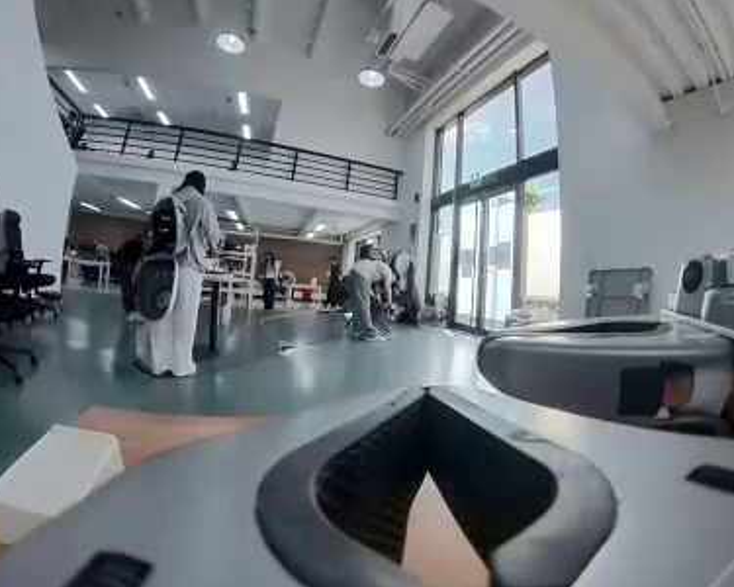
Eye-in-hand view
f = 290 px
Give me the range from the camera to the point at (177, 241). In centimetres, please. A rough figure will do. roughly 197 cm
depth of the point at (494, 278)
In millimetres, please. roughly 4485 mm
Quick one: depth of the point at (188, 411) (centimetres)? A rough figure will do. roughly 167 cm
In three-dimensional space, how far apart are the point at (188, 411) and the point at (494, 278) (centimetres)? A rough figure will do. roughly 430 cm
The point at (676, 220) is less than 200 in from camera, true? yes
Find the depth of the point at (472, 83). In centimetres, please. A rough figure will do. roughly 423 cm
